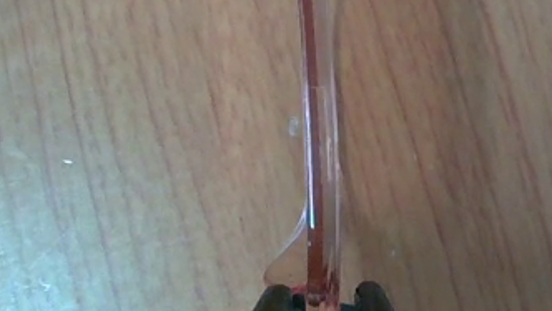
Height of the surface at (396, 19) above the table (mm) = 0
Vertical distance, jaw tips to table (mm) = 24
